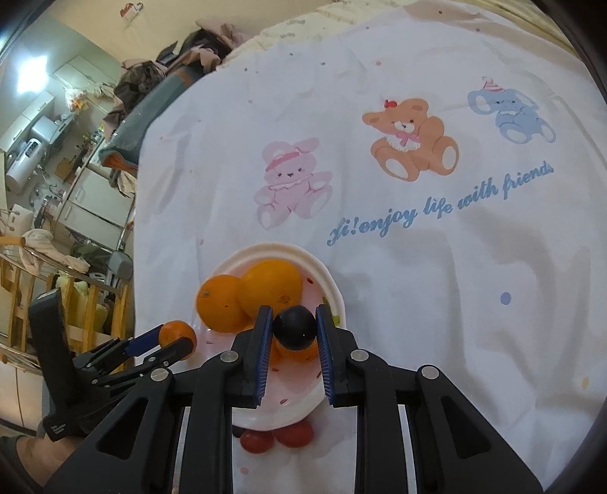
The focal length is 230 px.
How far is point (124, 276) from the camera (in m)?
1.514
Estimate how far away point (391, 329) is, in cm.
17.2
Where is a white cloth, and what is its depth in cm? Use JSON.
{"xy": [492, 292], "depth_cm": 13.4}
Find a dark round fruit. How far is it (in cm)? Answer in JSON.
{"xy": [294, 328], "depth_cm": 11.2}
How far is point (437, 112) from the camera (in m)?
0.209
